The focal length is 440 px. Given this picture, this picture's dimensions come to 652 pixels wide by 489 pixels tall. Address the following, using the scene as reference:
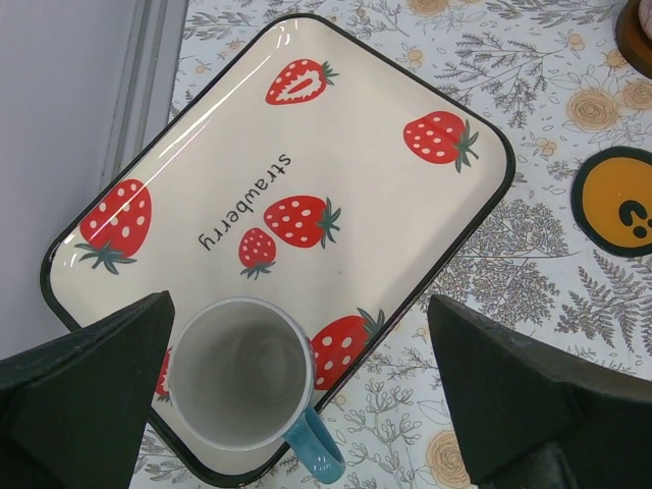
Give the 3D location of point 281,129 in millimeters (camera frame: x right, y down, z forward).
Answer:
(-40, -103, 395)

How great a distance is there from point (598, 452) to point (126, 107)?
19.45 inches

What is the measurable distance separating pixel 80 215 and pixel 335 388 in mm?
270

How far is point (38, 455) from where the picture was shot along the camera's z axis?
7.2cm

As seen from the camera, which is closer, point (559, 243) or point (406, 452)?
point (406, 452)

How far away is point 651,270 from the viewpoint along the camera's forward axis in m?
0.34

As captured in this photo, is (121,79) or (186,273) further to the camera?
(121,79)

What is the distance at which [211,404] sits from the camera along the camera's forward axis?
0.27 metres

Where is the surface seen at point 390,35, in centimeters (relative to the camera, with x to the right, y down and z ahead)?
(6.1, -19.7, 41.7)

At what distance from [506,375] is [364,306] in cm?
25.2

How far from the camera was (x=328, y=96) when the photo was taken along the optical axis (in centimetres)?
40.0

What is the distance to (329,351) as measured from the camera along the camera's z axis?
1.102 feet

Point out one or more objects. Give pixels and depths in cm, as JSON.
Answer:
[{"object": "teal handle", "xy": [315, 447], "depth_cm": 24.0}, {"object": "cream strawberry tray", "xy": [360, 132], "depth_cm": 38.7}]

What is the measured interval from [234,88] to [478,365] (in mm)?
371

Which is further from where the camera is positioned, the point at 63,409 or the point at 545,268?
the point at 545,268

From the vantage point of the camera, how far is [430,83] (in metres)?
0.40

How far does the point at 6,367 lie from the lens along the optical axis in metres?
0.08

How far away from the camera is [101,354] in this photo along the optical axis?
0.311 ft
